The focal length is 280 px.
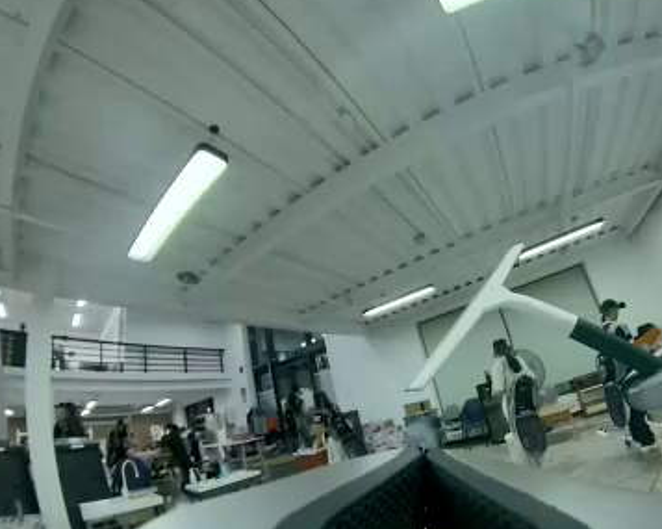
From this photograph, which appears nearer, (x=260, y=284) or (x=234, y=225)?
(x=234, y=225)

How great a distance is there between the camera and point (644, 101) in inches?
50.57

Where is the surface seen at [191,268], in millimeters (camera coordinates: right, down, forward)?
(-1480, 9, 3057)

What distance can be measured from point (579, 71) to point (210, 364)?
26.144ft

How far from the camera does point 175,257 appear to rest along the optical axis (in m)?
2.835

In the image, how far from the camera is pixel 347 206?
101.11 inches

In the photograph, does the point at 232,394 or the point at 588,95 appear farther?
the point at 232,394

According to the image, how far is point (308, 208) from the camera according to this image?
7.533 ft

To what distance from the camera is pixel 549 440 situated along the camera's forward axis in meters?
2.643

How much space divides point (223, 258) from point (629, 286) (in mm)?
6055

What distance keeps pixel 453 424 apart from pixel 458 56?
5.310 metres

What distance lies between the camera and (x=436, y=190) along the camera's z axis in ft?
8.082

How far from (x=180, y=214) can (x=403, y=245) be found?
2.349m

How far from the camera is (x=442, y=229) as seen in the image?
3.067m

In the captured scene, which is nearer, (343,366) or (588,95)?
(588,95)

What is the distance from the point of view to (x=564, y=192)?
8.104 feet

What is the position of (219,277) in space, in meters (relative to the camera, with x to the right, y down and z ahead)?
(-1.147, 0.113, 2.987)
